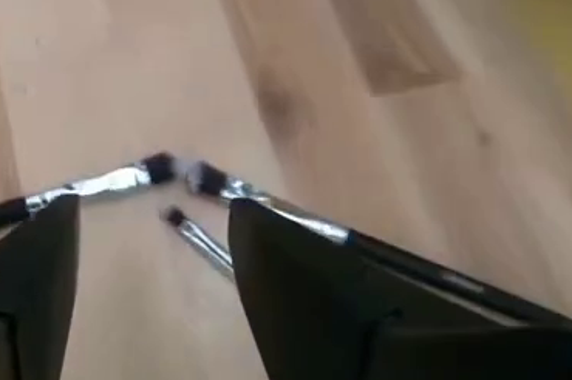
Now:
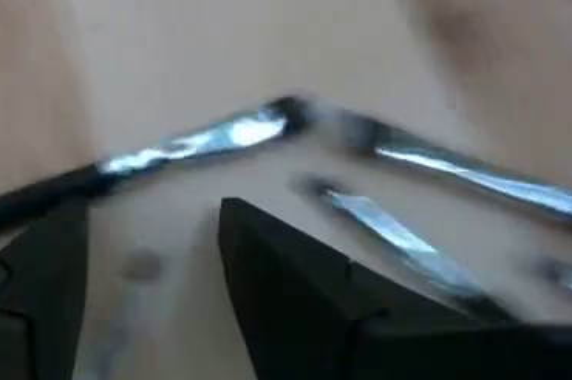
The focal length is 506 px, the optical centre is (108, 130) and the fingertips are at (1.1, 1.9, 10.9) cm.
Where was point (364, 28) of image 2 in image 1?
[220, 103]
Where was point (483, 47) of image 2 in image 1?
[295, 119]
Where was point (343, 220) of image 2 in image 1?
[189, 245]
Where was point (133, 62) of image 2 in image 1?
[52, 123]
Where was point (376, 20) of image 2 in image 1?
[229, 97]
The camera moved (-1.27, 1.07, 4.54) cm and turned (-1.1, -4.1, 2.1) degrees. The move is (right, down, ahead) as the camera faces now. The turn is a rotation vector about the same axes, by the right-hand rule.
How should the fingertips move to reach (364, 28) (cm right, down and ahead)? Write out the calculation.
In image 1: (220, 103)
Lens distortion: small
Without the rotation = (220, 103) rotated by (1.1, 4.1, -2.1) degrees = (258, 88)
Parallax in x = 258 - 364 = -106 px
Pixels from centre = 258 - 108 = 150 px
Depth = (focal length * move right - pixels from centre * move ahead) / parallax = (506 * (-1.27) - 150 * 4.54) / (-106) = (-642.62 - 681) / (-106) = -1323.62 / (-106) = 12.5 cm
Right of the camera = (x - centre x) * depth / focal length = (364 - 108) * 12.5 / 506 = 6.3 cm
Down from the camera = (y - centre y) * depth / focal length = (28 - 130) * 12.5 / 506 = -2.5 cm
From the fingertips = (right, down, depth) - fingertips = (6.3, -2.5, 12.5) - (1.1, 1.9, 10.9) = (5.2, -4.4, 1.6) cm
Between the fingers? no
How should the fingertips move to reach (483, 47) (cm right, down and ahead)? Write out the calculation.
In image 1: (295, 119)
Lens distortion: small
Without the rotation = (295, 119) rotated by (1.1, 4.1, -2.1) degrees = (337, 101)
Parallax in x = 337 - 483 = -146 px
Pixels from centre = 337 - 108 = 229 px
Depth = (focal length * move right - pixels from centre * move ahead) / parallax = (506 * (-1.27) - 229 * 4.54) / (-146) = (-642.62 - 1039.66) / (-146) = -1682.28 / (-146) = 11.5 cm
Right of the camera = (x - centre x) * depth / focal length = (483 - 108) * 11.5 / 506 = 8.5 cm
Down from the camera = (y - centre y) * depth / focal length = (47 - 130) * 11.5 / 506 = -1.9 cm
From the fingertips = (right, down, depth) - fingertips = (8.5, -1.9, 11.5) - (1.1, 1.9, 10.9) = (7.4, -3.8, 0.6) cm
Between the fingers? no
